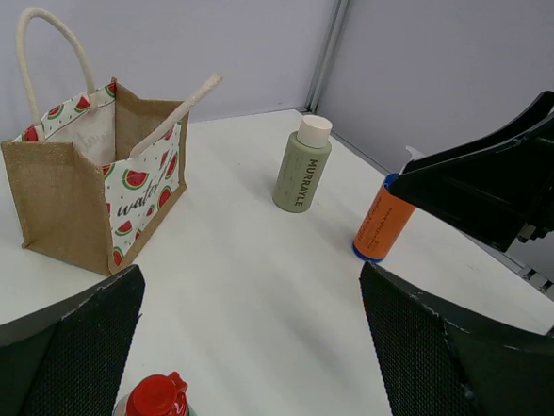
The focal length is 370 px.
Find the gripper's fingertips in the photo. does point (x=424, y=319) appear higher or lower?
In the photo, point (x=424, y=319) appears lower than the gripper's fingertips.
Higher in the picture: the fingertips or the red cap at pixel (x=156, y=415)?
In the picture, the fingertips appear higher than the red cap at pixel (x=156, y=415).
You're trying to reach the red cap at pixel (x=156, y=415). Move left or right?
That's left.
